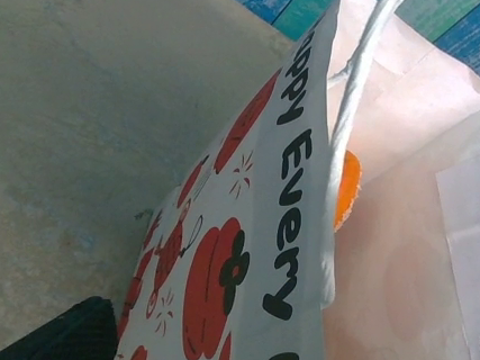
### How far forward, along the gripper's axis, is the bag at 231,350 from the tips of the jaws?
About 1.1 inches along the axis.

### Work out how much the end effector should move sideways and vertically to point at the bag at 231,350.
Roughly 0.9 inches left and 1.7 inches down.

